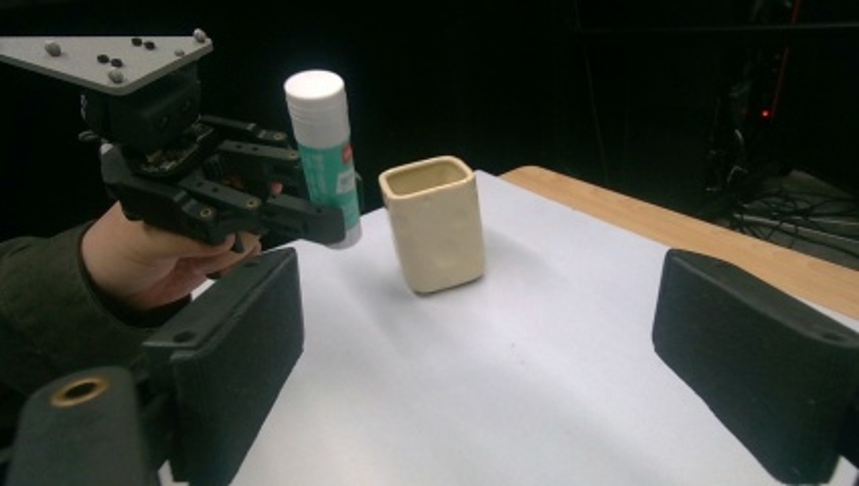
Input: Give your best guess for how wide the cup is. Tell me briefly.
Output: I'd estimate 3.1 in.
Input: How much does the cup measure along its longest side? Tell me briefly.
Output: Roughly 5.1 in at its longest.
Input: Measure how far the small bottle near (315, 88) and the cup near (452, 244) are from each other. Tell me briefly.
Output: Estimated: 9.2 in.
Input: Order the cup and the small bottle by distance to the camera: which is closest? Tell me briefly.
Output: The small bottle is the nearer one.
